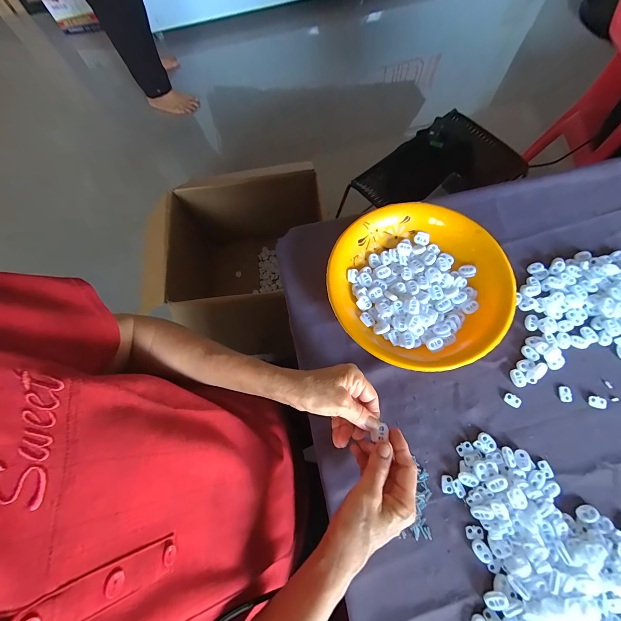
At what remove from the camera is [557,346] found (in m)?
0.391

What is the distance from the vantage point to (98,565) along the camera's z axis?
0.176m

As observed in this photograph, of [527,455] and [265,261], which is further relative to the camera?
[265,261]

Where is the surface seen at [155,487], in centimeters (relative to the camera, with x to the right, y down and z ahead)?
(-11.6, 13.2, 21.9)

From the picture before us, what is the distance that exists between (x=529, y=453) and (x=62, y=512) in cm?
45.5

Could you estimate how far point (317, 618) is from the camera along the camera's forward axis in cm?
25.1

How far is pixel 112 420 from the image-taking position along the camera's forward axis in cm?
21.1

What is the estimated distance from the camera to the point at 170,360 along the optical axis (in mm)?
340

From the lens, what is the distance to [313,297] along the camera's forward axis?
0.433m

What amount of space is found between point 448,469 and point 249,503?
0.235 metres

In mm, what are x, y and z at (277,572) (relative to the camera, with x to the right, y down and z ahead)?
(-37, 291, 326)

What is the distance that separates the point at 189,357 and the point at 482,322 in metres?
0.369

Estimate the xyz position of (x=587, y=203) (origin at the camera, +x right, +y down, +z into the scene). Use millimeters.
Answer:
(445, -172, 471)

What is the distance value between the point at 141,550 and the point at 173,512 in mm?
30

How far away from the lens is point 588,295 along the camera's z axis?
408 mm

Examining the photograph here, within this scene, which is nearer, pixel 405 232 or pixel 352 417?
pixel 352 417

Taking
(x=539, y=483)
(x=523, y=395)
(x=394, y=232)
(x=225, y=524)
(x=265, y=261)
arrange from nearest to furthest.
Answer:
(x=225, y=524)
(x=539, y=483)
(x=523, y=395)
(x=394, y=232)
(x=265, y=261)

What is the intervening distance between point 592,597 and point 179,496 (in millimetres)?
420

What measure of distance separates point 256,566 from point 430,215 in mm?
487

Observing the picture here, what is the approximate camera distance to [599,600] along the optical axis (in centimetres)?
30.4

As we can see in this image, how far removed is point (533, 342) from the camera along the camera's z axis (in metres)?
0.394

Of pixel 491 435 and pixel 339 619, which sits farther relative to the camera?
pixel 339 619

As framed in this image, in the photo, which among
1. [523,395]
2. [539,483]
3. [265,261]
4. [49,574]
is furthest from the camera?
[265,261]
